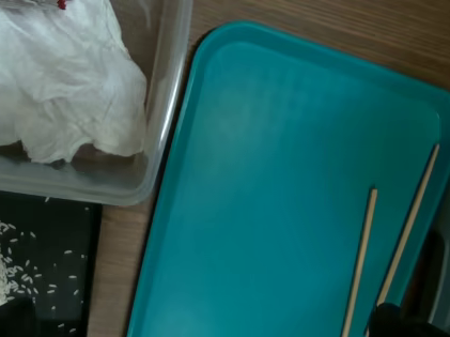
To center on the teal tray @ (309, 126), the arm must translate right.
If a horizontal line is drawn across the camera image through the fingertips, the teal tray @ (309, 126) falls above it.
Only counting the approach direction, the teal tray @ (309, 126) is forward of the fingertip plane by 27.3 cm.
